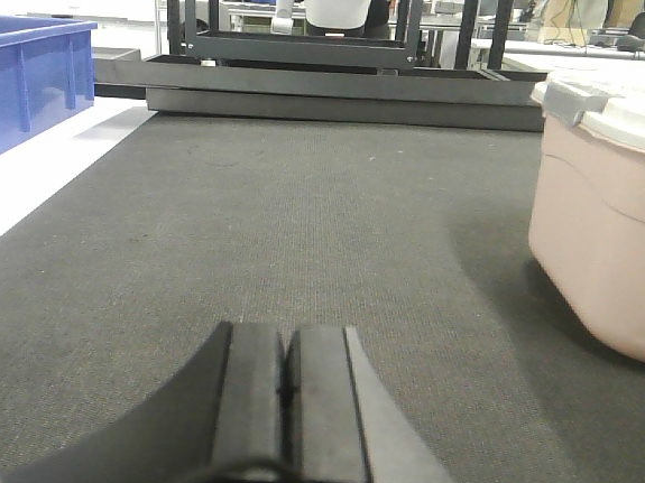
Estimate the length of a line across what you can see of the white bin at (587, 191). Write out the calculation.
True size ≈ 14.1 cm
Opposite edges: (587, 111), (587, 327)
Apparent size = 327 - 111 = 216 px
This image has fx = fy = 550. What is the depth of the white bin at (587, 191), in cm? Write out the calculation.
Distance from the camera = focal length · true size / apparent size = 550 · 14.1 / 216 = 35.9 cm
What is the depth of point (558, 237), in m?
0.413
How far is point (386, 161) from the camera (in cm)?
77.3
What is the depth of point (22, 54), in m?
0.820
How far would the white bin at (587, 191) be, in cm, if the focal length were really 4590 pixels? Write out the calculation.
Distance from the camera = focal length · true size / apparent size = 4590 · 14.1 / 216 = 299.6 cm
